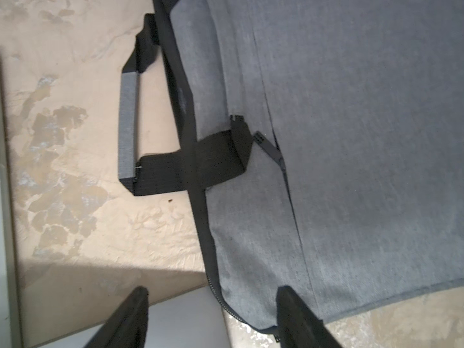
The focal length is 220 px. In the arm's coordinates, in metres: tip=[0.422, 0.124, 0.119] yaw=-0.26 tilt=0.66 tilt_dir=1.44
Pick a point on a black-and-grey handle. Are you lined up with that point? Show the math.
Black-and-grey handle: pixel (128, 121)
Spot straight below the gripper: (223, 268)
Error right in the picture: about -0.096 m
Error up in the picture: about 0.124 m
Picture right, in the arm's axes = (cos(yaw), sin(yaw)) = (cos(-0.26), sin(-0.26)) = (0.966, -0.257)
Picture up, in the arm's axes = (-sin(yaw), cos(yaw)) = (0.257, 0.966)
Move = error right * picture right + error up * picture up = -0.096 * (0.966, -0.257) + 0.124 * (0.257, 0.966) = (-0.061, 0.144) m
Target = tip + move = (0.422, 0.124) + (-0.061, 0.144) = (0.361, 0.268) m
Length of the move = sqrt((-0.061)^2 + 0.144^2) = 0.156 m
Lined up (within 0.02 m)? 0.156 >= 0.02, so no
